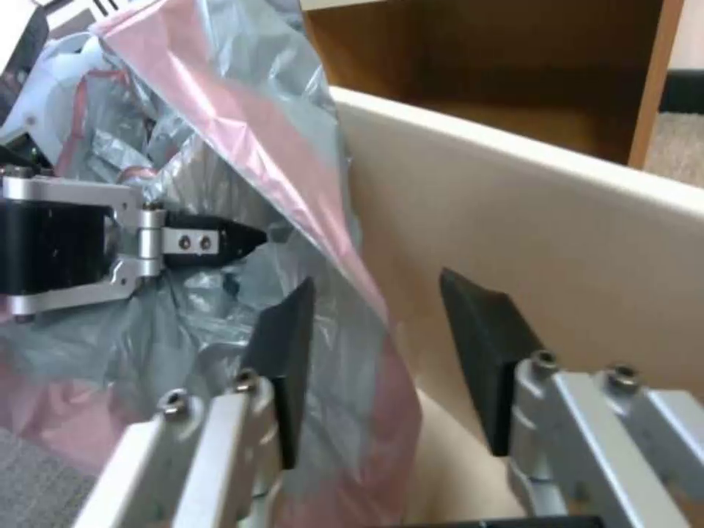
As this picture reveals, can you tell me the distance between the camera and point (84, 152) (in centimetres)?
82.4

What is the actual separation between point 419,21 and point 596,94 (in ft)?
1.143

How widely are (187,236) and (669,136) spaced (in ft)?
2.236

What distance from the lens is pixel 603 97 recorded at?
1.810ft

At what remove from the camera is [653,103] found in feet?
1.056

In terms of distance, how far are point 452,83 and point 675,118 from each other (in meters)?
0.358

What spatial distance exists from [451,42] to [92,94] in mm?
827

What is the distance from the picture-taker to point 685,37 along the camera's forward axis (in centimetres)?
51.6

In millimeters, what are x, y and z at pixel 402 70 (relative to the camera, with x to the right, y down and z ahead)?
(98, -295, 710)

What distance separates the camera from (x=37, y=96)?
37.50 inches

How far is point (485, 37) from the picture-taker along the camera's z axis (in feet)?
2.207

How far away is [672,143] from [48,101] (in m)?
1.395

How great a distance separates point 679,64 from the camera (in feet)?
1.748

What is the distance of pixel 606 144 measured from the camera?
49.4 cm

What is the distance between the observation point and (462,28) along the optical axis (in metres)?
0.691

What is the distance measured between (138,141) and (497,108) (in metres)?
0.893

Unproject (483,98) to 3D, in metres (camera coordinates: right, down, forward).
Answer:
(0.235, -0.228, 0.639)

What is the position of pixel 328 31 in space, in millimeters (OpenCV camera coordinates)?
(-36, -256, 513)
